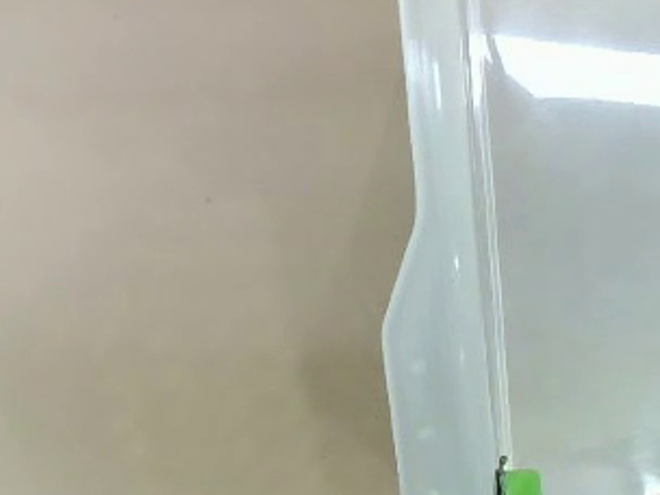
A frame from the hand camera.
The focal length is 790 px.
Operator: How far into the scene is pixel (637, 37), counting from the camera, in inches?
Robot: 6.5
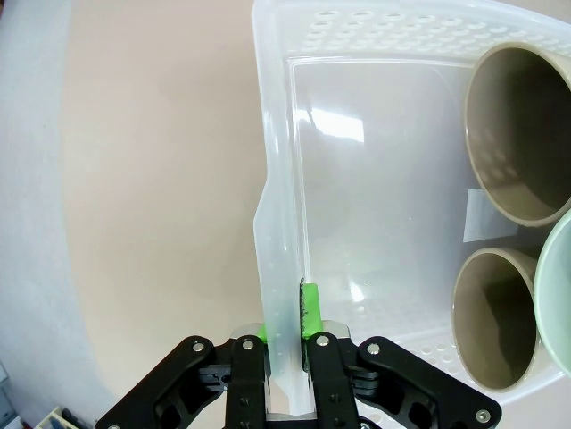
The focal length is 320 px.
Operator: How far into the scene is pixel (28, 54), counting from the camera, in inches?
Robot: 43.1
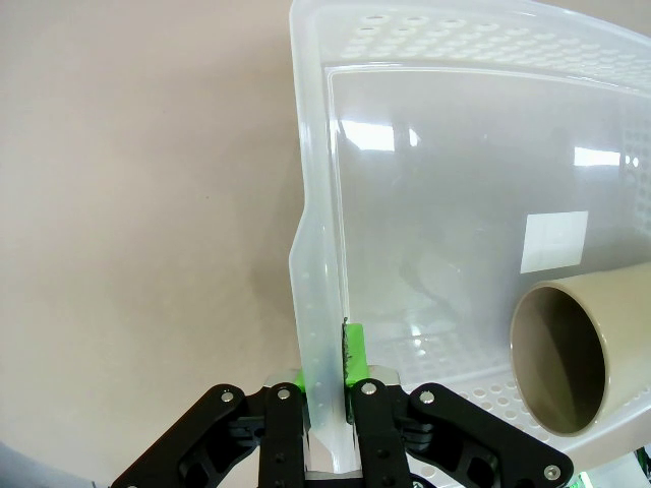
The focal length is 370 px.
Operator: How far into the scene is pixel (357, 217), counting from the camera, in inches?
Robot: 7.5
